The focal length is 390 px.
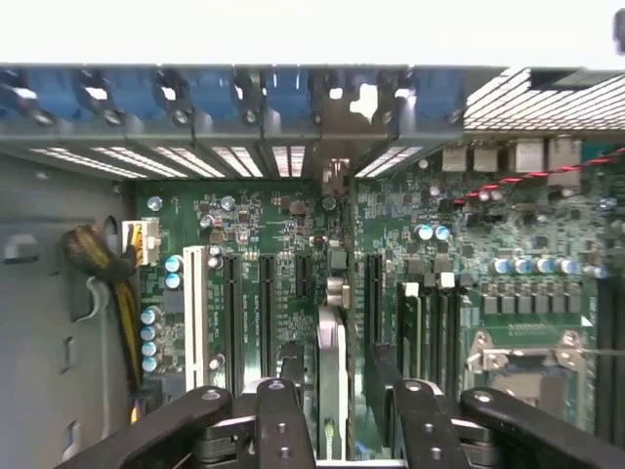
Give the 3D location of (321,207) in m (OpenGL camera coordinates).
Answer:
(0.006, 0.018, -0.223)

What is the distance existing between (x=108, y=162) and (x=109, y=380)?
117mm

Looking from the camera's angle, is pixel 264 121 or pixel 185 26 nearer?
pixel 185 26

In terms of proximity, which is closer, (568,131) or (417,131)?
(417,131)

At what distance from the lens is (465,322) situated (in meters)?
0.229

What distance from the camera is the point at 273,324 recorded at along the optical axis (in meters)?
0.223

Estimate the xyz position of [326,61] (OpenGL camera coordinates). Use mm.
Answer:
(3, 34, -74)

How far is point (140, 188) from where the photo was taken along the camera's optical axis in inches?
8.59

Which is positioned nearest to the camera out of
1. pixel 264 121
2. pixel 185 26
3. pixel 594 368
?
pixel 185 26

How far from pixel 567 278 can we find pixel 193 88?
0.776ft

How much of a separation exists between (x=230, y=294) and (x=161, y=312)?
4.1cm

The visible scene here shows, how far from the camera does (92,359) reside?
0.602 ft

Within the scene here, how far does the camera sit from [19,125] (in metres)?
0.110

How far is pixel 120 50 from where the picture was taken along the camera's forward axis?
7.2cm

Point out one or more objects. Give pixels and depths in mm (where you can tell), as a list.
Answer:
- motherboard [469,244]: 227 mm
- gpu [331,376]

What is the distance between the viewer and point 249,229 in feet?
0.727

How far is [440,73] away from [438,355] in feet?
0.574

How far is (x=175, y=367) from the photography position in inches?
8.71
